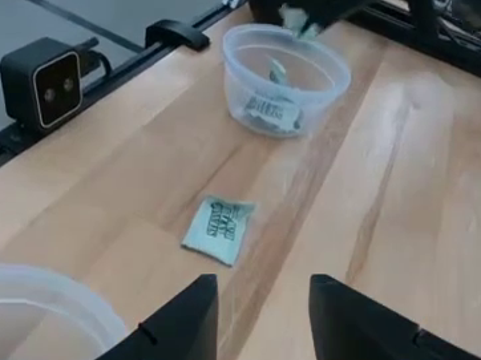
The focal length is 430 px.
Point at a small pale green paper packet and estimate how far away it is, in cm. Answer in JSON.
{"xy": [213, 239], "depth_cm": 26.6}
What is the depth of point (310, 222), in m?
0.299
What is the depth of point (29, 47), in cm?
27.7
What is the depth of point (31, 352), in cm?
20.0
